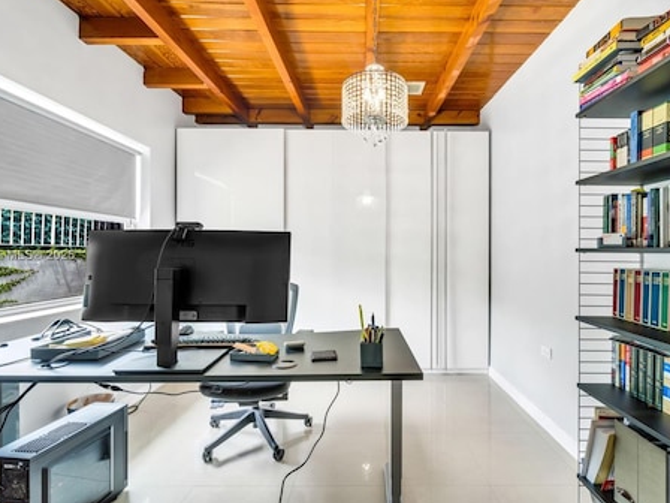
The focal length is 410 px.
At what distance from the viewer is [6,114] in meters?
2.50

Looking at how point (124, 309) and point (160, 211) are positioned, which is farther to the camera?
point (160, 211)

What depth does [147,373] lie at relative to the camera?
1487 mm

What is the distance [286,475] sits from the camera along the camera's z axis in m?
2.30

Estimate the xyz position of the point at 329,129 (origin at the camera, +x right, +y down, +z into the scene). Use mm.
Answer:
(-35, -1341, 4521)

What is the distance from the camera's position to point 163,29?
2720 millimetres

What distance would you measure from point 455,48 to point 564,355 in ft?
7.56

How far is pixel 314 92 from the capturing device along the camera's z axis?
4.00 metres

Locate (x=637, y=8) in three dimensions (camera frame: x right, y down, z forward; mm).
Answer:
(1473, -1177, 1890)

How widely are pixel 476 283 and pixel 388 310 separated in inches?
37.0

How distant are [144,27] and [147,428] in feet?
9.14

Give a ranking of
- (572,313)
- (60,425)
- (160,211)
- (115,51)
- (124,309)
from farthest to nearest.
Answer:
(160,211), (115,51), (572,313), (60,425), (124,309)

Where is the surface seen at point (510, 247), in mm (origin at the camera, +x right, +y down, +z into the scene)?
(1567, -34, 3508)

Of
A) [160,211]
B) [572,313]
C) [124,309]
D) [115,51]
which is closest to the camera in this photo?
[124,309]

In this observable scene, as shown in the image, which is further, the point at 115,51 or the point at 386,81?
the point at 115,51

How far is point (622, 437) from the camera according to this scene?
1.62 m

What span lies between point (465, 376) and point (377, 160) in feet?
7.75

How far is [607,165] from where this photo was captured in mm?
2094

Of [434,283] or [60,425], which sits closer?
[60,425]

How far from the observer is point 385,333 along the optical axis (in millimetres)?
2151

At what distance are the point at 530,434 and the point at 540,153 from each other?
201cm

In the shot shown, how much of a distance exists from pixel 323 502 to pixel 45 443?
1.26 metres

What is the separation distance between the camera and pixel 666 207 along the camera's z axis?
144cm
